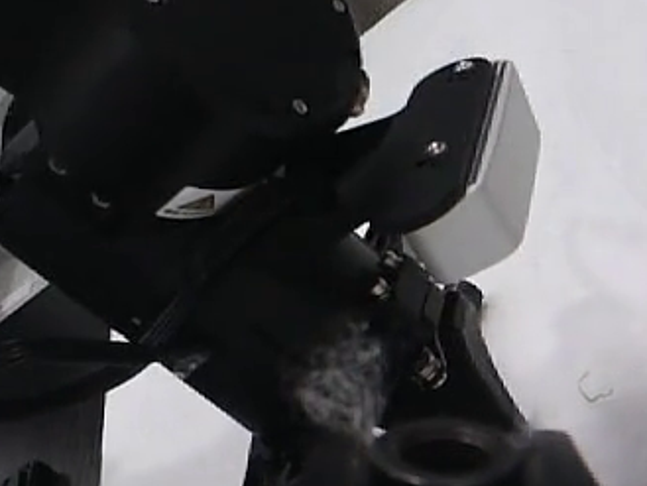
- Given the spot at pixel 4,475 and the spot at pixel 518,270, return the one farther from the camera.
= spot at pixel 4,475
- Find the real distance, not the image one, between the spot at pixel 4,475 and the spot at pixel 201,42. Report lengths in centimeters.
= 45.9
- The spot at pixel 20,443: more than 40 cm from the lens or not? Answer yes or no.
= Yes
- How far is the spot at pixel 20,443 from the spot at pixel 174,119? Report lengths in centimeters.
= 45.6
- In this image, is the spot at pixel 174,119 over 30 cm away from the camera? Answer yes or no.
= No
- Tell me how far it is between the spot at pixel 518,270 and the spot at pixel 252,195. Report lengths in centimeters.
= 19.7
